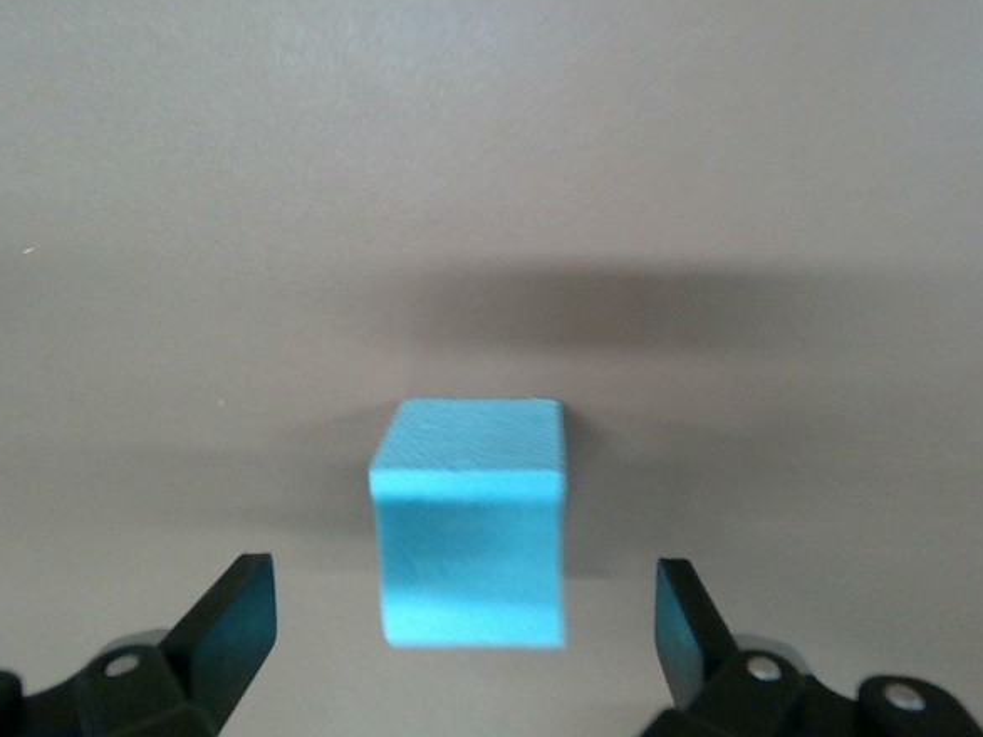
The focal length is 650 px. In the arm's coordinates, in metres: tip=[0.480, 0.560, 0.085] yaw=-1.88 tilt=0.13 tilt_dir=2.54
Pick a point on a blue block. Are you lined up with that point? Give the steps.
Blue block: pixel (467, 475)
Going straight down, the gripper lands at: (481, 506)
Error right in the image ≈ -0.005 m
Error up in the image ≈ 0.009 m
Image right, in the arm's axes = (cos(yaw), sin(yaw)) = (cos(-1.88), sin(-1.88)) = (-0.304, -0.953)
Image up, in the arm's axes = (-sin(yaw), cos(yaw)) = (0.953, -0.304)
Move = error right * image right + error up * image up = -0.005 * (-0.304, -0.953) + 0.009 * (0.953, -0.304) = (0.010, 0.002) m
Target = tip + move = (0.480, 0.560) + (0.010, 0.002) = (0.490, 0.562) m
Distance to move = sqrt(0.010^2 + 0.002^2) = 0.010 m
Lined up (within 0.02 m)? 0.010 < 0.02, so yes
